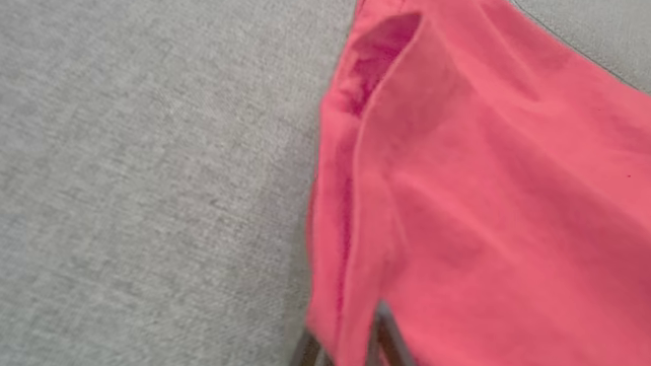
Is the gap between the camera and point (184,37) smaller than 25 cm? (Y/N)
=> Y
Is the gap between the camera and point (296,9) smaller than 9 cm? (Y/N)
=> N
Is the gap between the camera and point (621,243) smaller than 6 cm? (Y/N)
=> N
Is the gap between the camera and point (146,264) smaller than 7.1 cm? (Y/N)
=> N
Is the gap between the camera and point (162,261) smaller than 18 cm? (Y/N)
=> Y
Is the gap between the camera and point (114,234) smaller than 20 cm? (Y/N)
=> Y
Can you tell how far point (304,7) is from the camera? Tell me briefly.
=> Somewhere near 19.8 cm.
